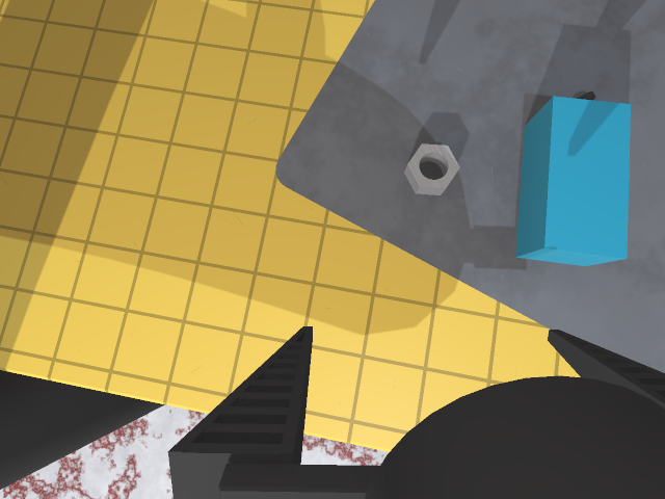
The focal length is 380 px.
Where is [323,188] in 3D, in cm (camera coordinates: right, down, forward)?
(-0.5, -3.7, 23.3)

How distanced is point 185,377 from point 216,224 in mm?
91

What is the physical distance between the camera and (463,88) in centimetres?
23.9

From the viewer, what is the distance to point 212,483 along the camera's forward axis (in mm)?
74

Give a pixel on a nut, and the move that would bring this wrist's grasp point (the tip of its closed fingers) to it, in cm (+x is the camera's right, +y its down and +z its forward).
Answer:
[435,157], offset (2.5, -8.4, 8.6)

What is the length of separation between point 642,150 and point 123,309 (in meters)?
0.32

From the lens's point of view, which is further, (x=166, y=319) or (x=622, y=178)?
(x=166, y=319)

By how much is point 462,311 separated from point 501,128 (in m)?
0.11

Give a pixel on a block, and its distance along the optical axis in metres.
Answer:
[575, 183], 0.193 metres

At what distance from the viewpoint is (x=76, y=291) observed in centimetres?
22.9

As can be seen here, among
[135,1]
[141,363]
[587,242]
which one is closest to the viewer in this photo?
[587,242]

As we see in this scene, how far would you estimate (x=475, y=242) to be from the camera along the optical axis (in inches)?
8.81

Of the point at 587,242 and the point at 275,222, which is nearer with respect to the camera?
the point at 587,242

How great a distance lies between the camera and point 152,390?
0.717 ft

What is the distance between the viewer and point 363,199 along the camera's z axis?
0.757ft

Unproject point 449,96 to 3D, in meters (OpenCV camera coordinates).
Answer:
(0.073, -0.095, 0.239)

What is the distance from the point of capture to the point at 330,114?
24.0 cm

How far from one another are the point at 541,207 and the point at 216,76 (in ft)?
0.69

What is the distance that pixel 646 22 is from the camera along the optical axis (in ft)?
0.79
